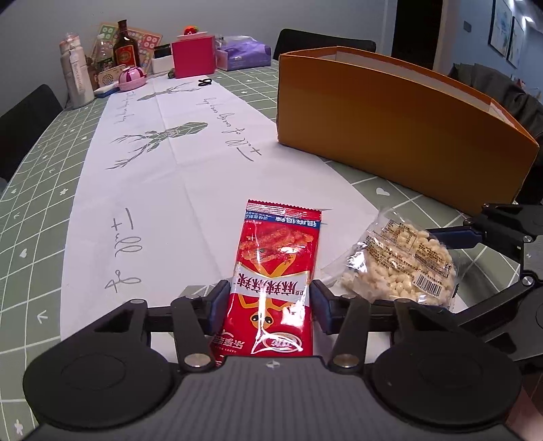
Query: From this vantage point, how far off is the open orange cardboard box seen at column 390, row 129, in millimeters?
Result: The camera is 221 mm from the open orange cardboard box seen at column 390, row 129.
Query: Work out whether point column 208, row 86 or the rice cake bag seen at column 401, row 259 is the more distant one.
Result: Farther: point column 208, row 86
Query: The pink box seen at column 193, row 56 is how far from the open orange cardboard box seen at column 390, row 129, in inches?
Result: About 24.5 in.
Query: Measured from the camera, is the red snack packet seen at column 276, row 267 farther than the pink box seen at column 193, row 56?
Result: no
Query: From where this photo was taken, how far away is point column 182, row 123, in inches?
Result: Approximately 14.1 in.
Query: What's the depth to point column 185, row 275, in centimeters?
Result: 17.3 cm from the camera.
